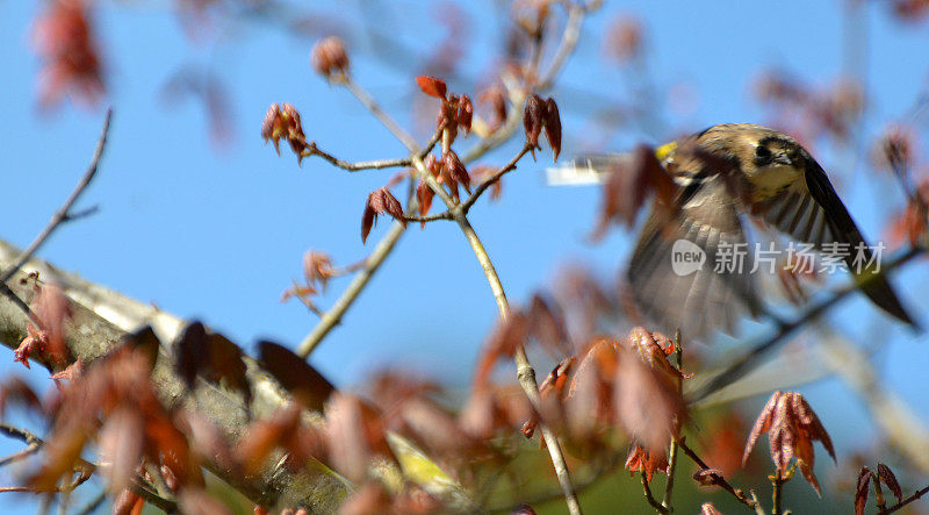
Please report the distance between the lens and the bird near (720, 217). Round it.
48 centimeters
The reddish new leaf near (791, 434) — depth? Round it.
40 centimeters
distance camera the thin twig near (794, 326)
Round it.
40 centimeters
